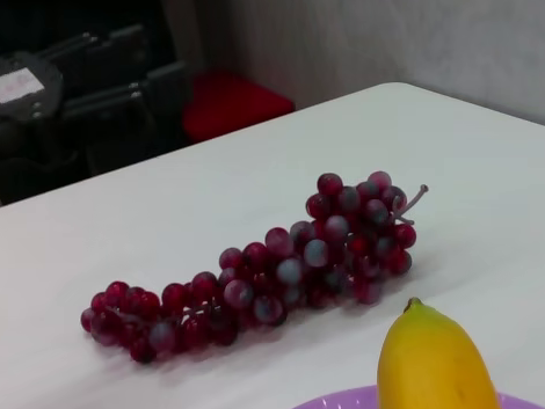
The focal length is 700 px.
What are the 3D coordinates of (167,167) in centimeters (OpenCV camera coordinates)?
(-11.9, -4.2, 80.3)

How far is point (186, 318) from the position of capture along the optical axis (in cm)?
48.4

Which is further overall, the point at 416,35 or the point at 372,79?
the point at 372,79

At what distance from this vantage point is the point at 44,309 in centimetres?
57.0

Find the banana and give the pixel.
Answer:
(443, 391)

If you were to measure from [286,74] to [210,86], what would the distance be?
0.893ft

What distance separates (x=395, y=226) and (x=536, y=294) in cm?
10.4

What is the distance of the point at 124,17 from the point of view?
1.186 metres

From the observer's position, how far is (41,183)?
1168 mm

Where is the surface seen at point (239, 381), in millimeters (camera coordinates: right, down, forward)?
(-20, 111, 448)

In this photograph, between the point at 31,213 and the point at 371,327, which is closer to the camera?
the point at 371,327

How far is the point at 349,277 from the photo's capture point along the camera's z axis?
19.05 inches

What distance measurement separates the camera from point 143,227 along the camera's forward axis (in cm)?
67.3

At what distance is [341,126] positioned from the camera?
823 mm

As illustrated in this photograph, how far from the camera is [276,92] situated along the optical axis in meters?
1.324

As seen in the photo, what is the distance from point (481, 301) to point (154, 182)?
411 mm

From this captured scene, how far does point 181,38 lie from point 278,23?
1.451ft

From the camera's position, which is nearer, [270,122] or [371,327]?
[371,327]
